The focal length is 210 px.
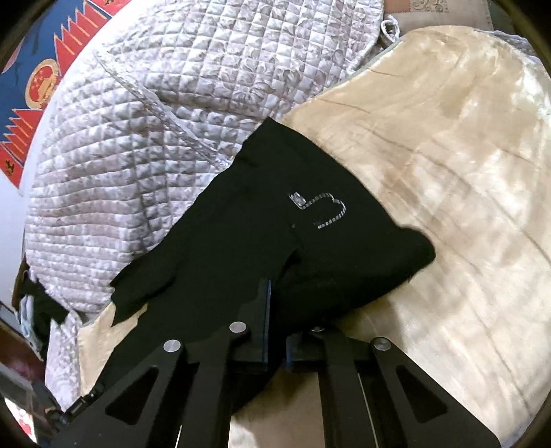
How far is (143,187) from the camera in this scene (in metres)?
0.375

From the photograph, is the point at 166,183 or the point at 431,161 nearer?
the point at 431,161

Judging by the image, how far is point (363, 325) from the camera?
12.6 cm

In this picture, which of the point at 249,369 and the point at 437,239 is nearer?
the point at 249,369

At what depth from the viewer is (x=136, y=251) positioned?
17.24 inches

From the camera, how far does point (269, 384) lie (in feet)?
0.444

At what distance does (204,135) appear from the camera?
14.58 inches

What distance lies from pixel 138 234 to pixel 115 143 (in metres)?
0.216

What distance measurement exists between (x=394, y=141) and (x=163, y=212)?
0.456 m

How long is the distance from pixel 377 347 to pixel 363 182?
0.510 feet

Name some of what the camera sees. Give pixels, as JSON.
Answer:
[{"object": "small white stitched logo", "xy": [324, 210]}]

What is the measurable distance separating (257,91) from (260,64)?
59mm

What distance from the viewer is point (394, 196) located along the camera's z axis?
0.157 metres

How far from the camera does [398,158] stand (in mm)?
167

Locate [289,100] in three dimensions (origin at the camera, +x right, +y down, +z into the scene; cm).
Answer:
(3.1, -26.9, 37.8)

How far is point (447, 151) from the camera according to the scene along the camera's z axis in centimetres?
13.4

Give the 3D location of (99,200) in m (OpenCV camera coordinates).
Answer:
(-0.395, -0.070, 0.353)
